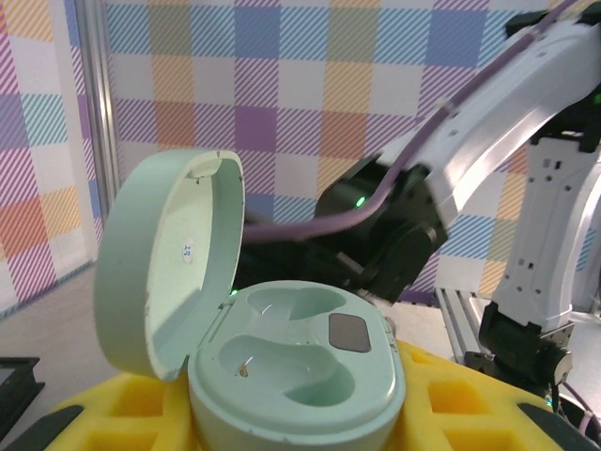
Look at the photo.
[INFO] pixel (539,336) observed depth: 0.383 m
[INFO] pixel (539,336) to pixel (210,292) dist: 0.412 m
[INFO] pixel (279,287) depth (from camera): 0.093 m
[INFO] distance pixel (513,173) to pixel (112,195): 0.828 m
